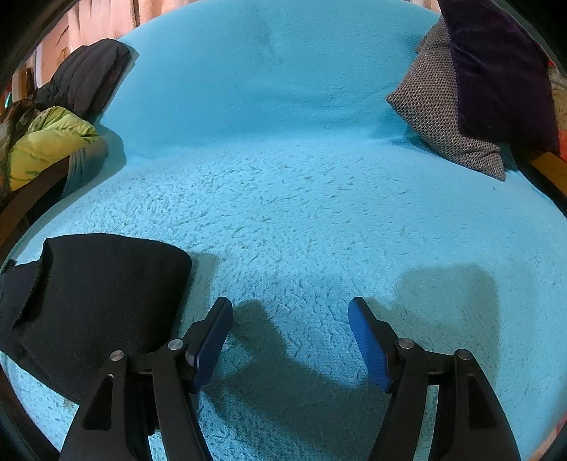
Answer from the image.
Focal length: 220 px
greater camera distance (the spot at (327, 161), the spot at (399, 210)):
spot at (327, 161)
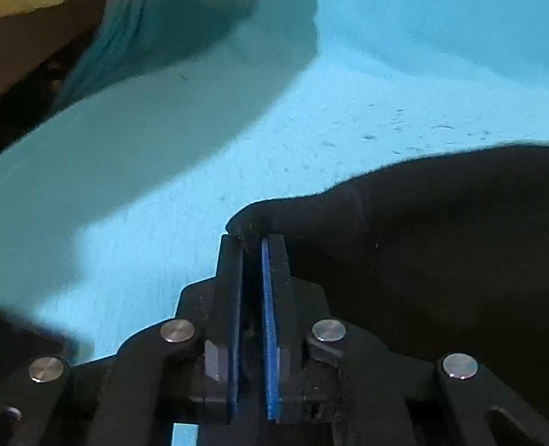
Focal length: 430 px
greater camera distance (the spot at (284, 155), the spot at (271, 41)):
spot at (271, 41)
